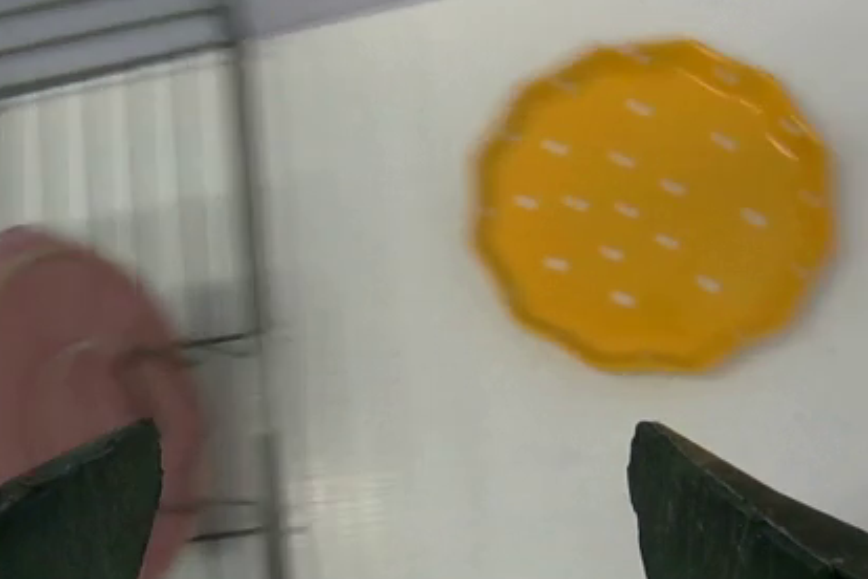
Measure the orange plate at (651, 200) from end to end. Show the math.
Real span: about 20.1 cm
Opposite edges: (476, 206), (835, 206)
Apparent span = 835 - 476 = 359 px
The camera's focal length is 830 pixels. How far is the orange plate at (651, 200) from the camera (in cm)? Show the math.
Depth = focal length * real span / apparent span = 830 * 20.1 / 359 = 46.5 cm
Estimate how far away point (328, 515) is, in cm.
47.0
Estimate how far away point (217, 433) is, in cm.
48.7
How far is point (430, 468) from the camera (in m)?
0.47
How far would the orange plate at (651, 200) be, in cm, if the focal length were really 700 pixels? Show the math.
Depth = focal length * real span / apparent span = 700 * 20.1 / 359 = 39.2 cm
